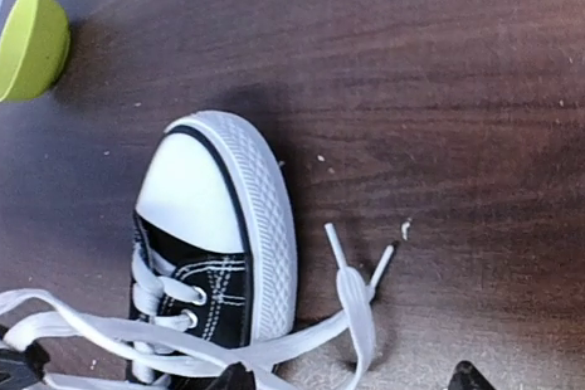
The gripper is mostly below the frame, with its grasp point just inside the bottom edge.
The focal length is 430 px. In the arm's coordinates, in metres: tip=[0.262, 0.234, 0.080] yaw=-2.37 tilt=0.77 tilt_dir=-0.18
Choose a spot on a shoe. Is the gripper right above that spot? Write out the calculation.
Shoe: at (214, 258)
Where the gripper would land: (438, 328)
Offset right in the picture ≈ -0.080 m
Offset up in the picture ≈ 0.027 m
Picture right, in the arm's axes = (cos(yaw), sin(yaw)) = (cos(-2.37), sin(-2.37)) = (-0.717, -0.697)
Picture up, in the arm's axes = (-sin(yaw), cos(yaw)) = (0.697, -0.717)
Move = offset right · picture right + offset up · picture up = -0.080 · (-0.717, -0.697) + 0.027 · (0.697, -0.717) = (0.076, 0.036) m
New position = tip + move = (0.262, 0.234) + (0.076, 0.036) = (0.338, 0.270) m
Distance to move = √(0.076² + 0.036²) = 0.084 m
Lined up (within 0.02 m)? 0.084 ≥ 0.02, so no
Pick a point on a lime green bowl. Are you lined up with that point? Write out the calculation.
Lime green bowl: at (35, 38)
Where the gripper would land: (438, 328)
Offset right in the picture ≈ -0.298 m
Offset up in the picture ≈ 0.190 m
Picture right, in the arm's axes = (cos(yaw), sin(yaw)) = (cos(-2.37), sin(-2.37)) = (-0.717, -0.697)
Picture up, in the arm's axes = (-sin(yaw), cos(yaw)) = (0.697, -0.717)
Move = offset right · picture right + offset up · picture up = -0.298 · (-0.717, -0.697) + 0.190 · (0.697, -0.717) = (0.346, 0.071) m
New position = tip + move = (0.262, 0.234) + (0.346, 0.071) = (0.608, 0.305) m
Distance to move = √(0.346² + 0.071²) = 0.353 m
Lined up (within 0.02 m)? 0.353 ≥ 0.02, so no
